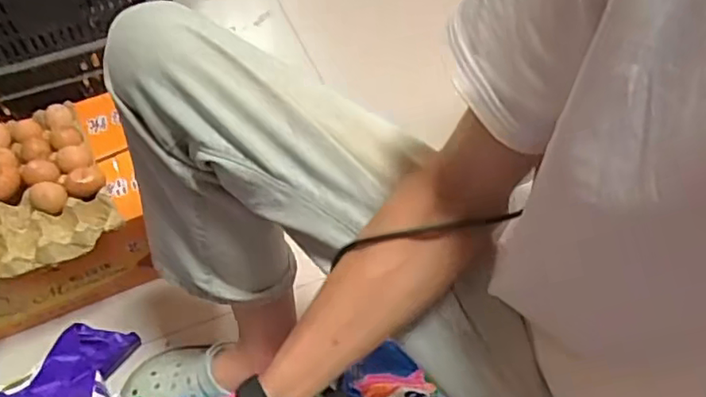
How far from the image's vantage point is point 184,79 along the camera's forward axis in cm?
49.1

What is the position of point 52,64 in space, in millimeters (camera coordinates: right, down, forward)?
(-480, -214, 929)

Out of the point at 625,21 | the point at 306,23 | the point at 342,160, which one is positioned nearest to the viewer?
the point at 625,21

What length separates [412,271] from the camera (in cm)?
48.1

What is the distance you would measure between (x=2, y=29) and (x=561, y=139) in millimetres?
1193

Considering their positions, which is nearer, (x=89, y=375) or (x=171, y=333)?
(x=89, y=375)

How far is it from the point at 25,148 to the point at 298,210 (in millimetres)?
546

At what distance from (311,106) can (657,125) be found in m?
0.291

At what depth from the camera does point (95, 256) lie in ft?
2.771

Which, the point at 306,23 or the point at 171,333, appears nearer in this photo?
the point at 171,333

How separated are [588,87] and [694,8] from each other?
0.196ft

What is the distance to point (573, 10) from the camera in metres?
0.330

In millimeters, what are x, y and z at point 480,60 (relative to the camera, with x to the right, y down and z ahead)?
(78, -86, 385)

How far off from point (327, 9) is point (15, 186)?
3.417ft

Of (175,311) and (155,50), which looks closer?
(155,50)

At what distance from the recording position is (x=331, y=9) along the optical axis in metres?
1.643

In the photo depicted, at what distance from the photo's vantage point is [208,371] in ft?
2.659

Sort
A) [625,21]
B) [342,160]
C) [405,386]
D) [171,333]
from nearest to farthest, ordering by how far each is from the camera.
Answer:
[625,21] < [342,160] < [405,386] < [171,333]

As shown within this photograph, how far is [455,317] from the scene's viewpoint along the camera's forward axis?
541 millimetres

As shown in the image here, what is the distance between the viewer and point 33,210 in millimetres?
798

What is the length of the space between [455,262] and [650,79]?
0.226m

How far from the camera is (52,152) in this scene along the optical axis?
0.856 m

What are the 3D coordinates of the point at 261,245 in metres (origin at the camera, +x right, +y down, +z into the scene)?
(-0.099, 0.051, 0.651)
